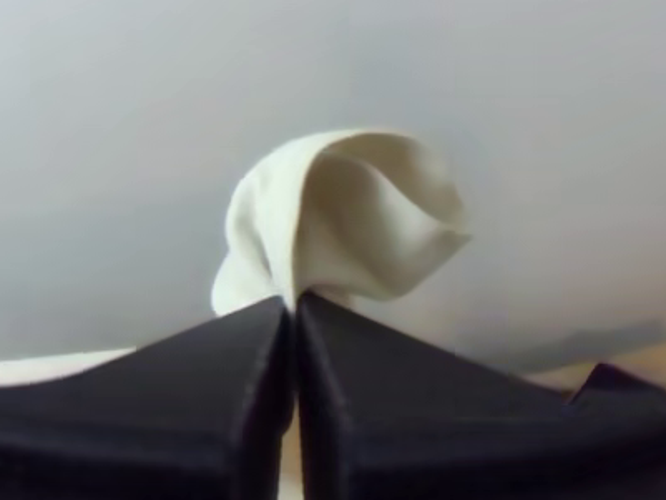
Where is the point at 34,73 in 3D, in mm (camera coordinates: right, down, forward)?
(-247, -139, 408)

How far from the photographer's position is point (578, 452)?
0.04m

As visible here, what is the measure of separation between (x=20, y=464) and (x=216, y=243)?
1.653ft

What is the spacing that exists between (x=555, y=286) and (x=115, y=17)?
20.24 inches

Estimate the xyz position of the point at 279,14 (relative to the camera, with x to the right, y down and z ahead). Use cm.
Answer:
(-3.8, -17.3, 39.5)

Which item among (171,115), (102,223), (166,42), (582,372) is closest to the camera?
(166,42)

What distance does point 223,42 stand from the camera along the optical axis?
0.41 metres

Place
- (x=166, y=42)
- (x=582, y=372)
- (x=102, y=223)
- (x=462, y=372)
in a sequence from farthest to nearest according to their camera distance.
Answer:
(x=582, y=372)
(x=102, y=223)
(x=166, y=42)
(x=462, y=372)

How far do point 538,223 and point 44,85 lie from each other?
47.3cm

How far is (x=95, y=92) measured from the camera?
424mm

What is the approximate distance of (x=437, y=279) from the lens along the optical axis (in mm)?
579

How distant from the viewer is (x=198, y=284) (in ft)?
1.86

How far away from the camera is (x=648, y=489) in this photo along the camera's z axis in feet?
0.14

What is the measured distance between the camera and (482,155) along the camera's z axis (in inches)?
19.16

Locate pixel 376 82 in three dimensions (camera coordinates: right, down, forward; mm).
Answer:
(35, -131, 436)

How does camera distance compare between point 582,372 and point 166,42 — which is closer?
point 166,42

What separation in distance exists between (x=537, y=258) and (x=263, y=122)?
0.32 metres

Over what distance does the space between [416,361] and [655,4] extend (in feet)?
1.56

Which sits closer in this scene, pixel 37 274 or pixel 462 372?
pixel 462 372

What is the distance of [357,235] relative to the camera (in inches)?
5.12

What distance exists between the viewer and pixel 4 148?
451 millimetres

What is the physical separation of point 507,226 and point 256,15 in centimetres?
30.9

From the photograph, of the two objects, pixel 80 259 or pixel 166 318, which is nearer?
pixel 80 259
